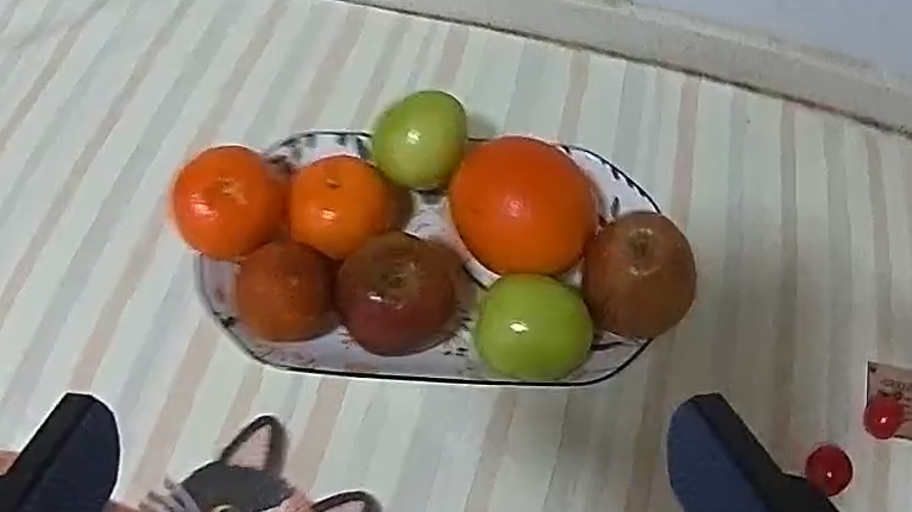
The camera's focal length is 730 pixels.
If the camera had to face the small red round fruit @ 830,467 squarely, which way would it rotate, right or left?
Right
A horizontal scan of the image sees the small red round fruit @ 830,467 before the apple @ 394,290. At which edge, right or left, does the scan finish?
Left
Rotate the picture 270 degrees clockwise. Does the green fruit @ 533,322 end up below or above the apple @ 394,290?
Above
